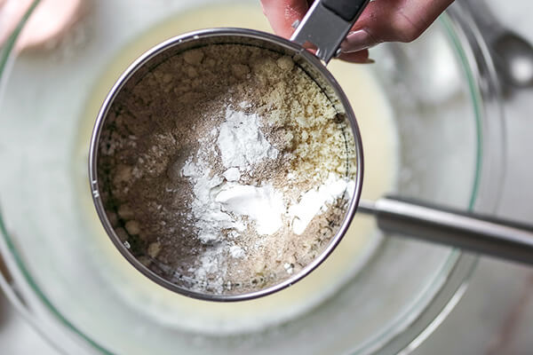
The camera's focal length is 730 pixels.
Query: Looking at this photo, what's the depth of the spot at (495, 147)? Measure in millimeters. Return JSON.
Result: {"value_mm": 300}
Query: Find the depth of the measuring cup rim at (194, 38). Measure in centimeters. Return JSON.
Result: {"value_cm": 22.8}
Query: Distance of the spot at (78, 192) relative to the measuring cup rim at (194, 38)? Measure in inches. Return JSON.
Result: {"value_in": 5.3}
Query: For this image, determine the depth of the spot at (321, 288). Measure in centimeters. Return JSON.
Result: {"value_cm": 32.8}
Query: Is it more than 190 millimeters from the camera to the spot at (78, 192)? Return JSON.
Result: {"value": true}
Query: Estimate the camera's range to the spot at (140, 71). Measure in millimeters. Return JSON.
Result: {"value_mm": 231}
